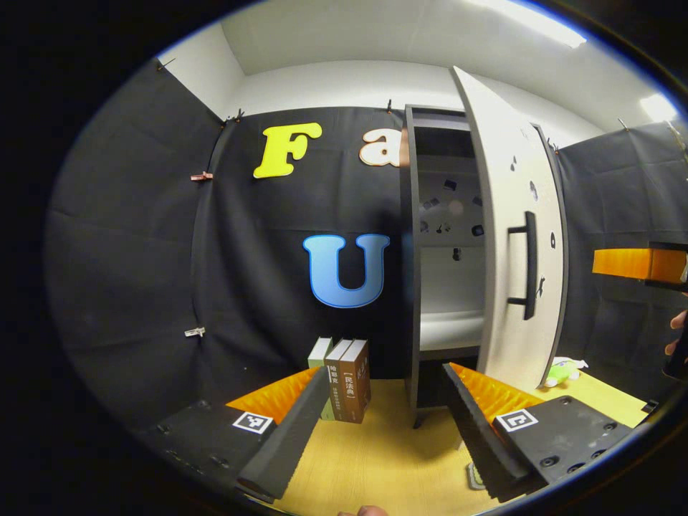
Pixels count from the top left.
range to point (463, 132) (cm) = 46.6
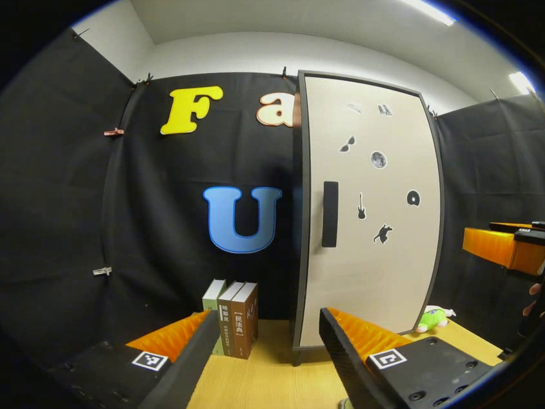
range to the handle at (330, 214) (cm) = 37.9
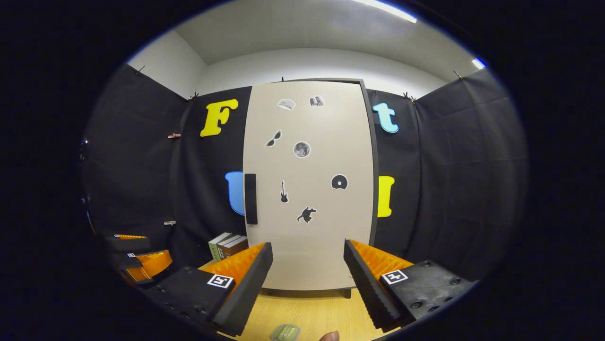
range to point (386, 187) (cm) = 95.9
